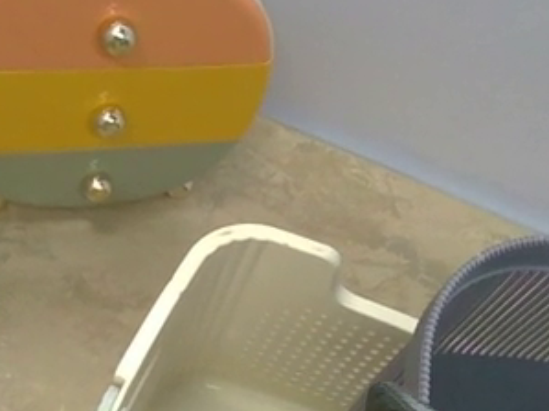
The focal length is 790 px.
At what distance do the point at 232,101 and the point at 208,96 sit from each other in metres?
0.021

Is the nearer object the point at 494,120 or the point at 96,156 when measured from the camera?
the point at 96,156

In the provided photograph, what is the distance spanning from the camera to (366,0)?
65.7 centimetres

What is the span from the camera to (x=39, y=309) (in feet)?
1.910

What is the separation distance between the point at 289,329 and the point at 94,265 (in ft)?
0.625

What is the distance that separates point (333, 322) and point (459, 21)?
29.3 cm

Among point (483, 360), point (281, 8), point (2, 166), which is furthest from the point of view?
point (281, 8)

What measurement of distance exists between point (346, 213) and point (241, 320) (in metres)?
0.234

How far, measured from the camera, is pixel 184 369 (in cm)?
57.2

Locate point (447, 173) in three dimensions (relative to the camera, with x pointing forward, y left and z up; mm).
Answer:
(760, -159, 29)

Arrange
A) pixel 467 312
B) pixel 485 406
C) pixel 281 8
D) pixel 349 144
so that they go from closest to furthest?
pixel 467 312
pixel 485 406
pixel 281 8
pixel 349 144

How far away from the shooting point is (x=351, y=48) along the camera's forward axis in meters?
0.693

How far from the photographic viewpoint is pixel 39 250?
61.0 cm

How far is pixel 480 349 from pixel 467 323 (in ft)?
0.130

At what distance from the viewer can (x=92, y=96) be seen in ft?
1.669

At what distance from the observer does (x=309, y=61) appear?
0.712 m

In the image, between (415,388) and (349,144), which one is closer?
(415,388)

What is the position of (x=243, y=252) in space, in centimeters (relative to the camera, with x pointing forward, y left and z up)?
(44.5, 1.8, -2.7)

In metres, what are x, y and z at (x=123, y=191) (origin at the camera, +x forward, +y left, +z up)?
(0.610, 0.118, 0.010)

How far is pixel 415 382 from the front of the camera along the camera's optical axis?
0.301 m

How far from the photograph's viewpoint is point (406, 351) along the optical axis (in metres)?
0.317

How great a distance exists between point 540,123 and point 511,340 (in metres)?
0.357

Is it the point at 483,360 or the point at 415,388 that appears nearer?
the point at 415,388
